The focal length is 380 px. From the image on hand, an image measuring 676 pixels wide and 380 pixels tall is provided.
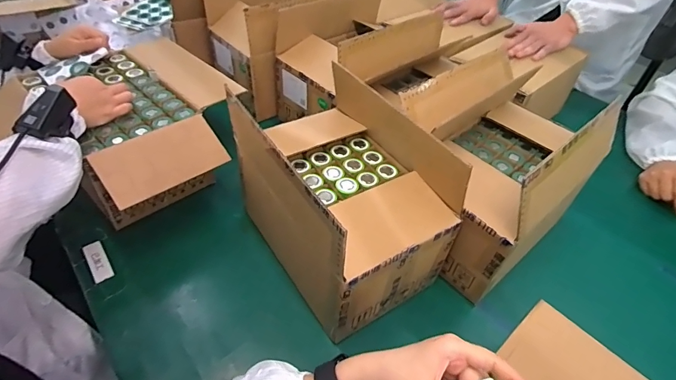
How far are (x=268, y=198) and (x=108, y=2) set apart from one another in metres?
0.857

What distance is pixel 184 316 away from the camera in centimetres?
55.0

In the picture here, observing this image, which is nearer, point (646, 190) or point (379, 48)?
point (379, 48)

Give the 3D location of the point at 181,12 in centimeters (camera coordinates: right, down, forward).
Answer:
(-35.4, -40.1, 86.7)

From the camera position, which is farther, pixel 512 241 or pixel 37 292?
pixel 37 292

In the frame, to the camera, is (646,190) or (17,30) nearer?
(646,190)

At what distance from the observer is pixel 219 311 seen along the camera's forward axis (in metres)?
0.558

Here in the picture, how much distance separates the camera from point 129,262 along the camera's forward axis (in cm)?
60.7

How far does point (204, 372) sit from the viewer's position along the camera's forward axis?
508 mm

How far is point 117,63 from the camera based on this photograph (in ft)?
2.423

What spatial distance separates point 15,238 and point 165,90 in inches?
13.99

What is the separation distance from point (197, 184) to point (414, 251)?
429 mm

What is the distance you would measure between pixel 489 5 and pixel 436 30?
0.295 metres

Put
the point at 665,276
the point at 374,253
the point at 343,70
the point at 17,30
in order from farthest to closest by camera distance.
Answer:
the point at 17,30
the point at 665,276
the point at 343,70
the point at 374,253

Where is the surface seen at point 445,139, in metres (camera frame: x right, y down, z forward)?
(0.170, -0.080, 0.610)

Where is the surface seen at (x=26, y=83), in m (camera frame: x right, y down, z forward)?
(-0.536, -0.183, 0.662)

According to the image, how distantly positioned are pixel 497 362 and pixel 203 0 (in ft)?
2.834

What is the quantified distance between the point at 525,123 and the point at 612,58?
555mm

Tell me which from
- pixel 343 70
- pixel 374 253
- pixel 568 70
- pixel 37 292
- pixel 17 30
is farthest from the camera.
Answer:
pixel 17 30

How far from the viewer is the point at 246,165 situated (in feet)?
1.941

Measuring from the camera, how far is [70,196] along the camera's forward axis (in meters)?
0.478

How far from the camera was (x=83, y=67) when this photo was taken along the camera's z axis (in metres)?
0.662

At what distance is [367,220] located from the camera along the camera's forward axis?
482mm
